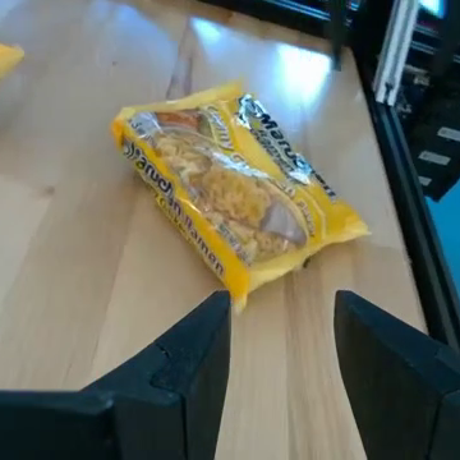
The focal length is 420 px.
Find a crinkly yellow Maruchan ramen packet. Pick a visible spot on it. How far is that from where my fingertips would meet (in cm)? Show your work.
Where the fingertips would meet: at (281, 306), depth ≈ 11.0 cm
Crinkly yellow Maruchan ramen packet: at (252, 205), depth ≈ 22.4 cm
Ahead = object depth - fingertip depth = 22.4 - 11.0 = 11.4 cm
Right of the fingertips ≈ -0.5 cm
Down from the fingertips ≈ -3.5 cm
Total distance = sqrt(ahead^2 + right^2 + down^2) = sqrt(11.4^2 + (-0.5)^2 + (-3.5)^2) = 11.9 cm
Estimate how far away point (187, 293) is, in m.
0.227
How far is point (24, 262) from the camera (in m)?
0.211
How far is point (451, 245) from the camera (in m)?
1.694
